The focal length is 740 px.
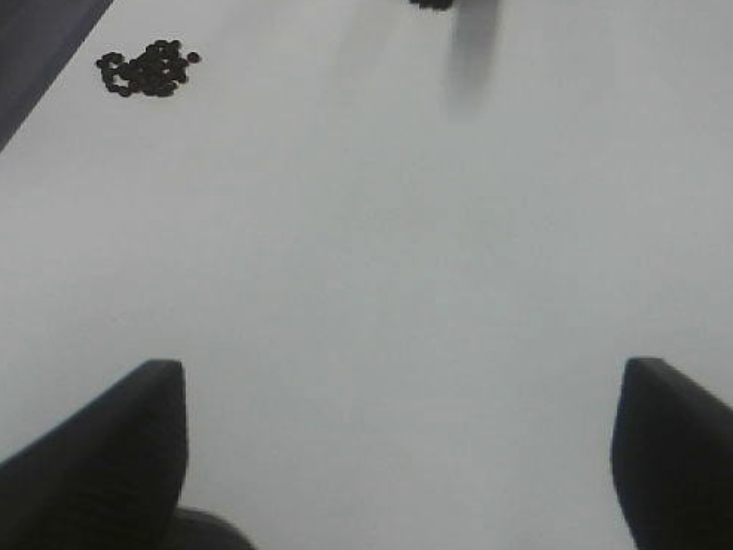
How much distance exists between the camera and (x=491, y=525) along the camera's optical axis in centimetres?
34.2

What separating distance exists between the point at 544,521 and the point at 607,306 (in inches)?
4.70

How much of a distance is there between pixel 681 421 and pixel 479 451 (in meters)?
0.272

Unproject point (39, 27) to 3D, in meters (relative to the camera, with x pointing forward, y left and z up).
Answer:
(0.571, 0.249, 0.189)

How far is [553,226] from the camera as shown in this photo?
1.407 ft

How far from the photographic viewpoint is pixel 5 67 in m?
0.546

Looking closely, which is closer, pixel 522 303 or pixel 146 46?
pixel 522 303

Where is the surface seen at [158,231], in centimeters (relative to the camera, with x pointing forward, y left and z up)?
(45.2, 12.4, 2.7)

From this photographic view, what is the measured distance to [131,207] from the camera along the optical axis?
464 millimetres

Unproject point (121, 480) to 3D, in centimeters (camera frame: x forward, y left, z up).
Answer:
(9.7, 3.0, -2.5)

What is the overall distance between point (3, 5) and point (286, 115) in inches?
10.59

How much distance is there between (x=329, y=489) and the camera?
357mm

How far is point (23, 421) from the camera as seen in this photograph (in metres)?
0.391

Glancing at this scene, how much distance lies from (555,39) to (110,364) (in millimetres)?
366

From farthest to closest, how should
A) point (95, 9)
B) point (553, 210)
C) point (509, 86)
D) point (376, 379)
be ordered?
1. point (95, 9)
2. point (509, 86)
3. point (553, 210)
4. point (376, 379)

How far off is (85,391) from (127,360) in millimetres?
24

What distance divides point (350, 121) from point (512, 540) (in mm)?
278

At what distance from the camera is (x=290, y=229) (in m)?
0.444

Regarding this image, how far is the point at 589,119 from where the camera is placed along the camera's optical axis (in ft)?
1.557

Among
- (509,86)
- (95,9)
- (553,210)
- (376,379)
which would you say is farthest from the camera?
(95,9)

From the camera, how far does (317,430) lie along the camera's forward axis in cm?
37.4

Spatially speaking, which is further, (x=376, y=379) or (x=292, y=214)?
(x=292, y=214)

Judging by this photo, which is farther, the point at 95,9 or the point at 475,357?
the point at 95,9
